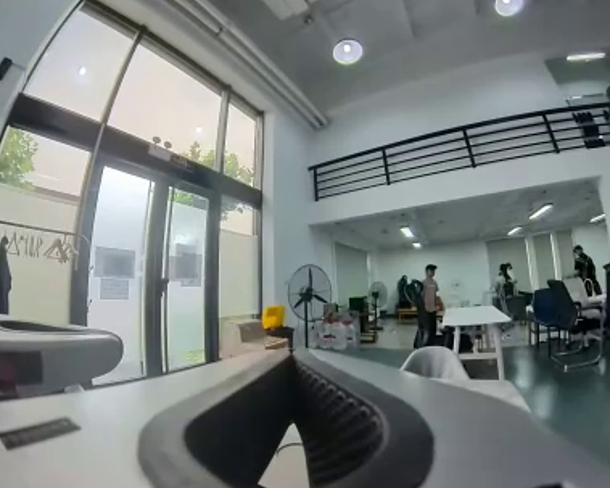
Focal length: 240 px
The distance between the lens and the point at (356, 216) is 164 in.
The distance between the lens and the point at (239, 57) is 126 in.
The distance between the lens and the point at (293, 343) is 148 in.
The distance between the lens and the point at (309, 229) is 187 in.
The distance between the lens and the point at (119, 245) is 81 in.
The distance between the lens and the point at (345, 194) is 170 in.
